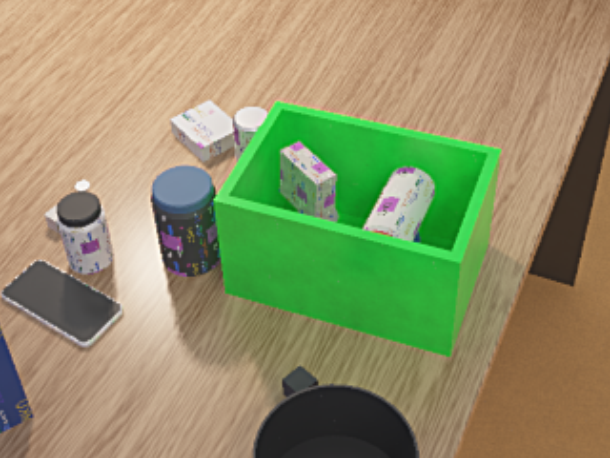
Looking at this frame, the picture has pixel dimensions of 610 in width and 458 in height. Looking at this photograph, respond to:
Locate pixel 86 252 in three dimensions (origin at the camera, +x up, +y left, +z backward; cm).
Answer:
(-3.1, 28.7, -131.2)

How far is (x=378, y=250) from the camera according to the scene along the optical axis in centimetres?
115.3

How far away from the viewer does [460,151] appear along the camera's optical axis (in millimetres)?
1255

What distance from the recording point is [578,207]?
221.9 cm

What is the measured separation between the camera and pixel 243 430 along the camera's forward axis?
1.18 m

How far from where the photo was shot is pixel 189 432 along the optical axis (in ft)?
3.85

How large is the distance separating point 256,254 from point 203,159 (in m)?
0.30

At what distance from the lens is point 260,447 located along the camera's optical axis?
107.2cm

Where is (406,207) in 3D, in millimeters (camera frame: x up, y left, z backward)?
(27, -124, -1230)

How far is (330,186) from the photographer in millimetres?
1270

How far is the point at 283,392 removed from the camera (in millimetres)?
1205

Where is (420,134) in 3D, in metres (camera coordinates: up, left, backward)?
(0.120, -0.145, -1.269)

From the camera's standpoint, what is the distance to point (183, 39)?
1723mm

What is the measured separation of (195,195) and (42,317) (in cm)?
25.5
